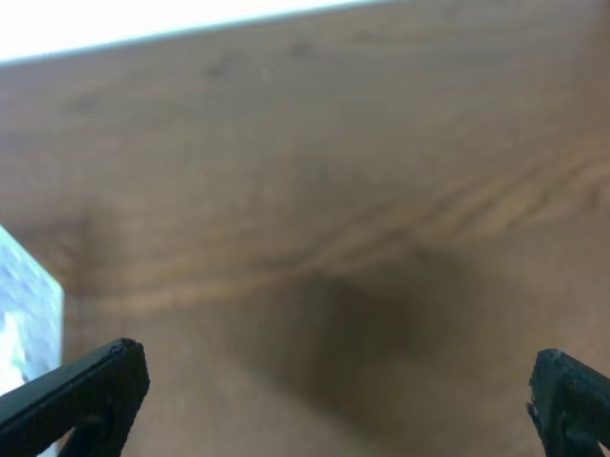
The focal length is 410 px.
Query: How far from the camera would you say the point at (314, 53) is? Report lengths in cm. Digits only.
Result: 44.3
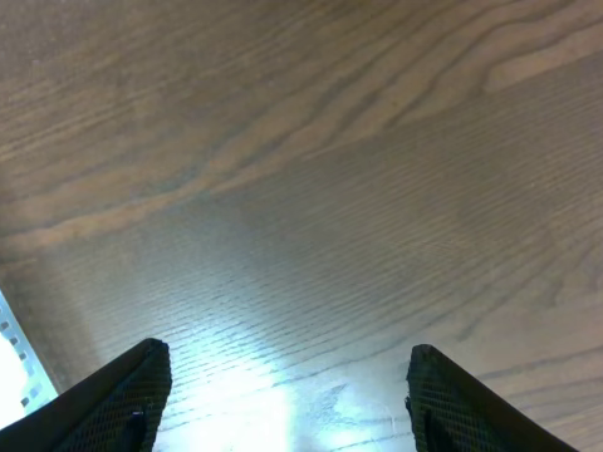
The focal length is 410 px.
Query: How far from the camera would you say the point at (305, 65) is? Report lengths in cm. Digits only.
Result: 29.8
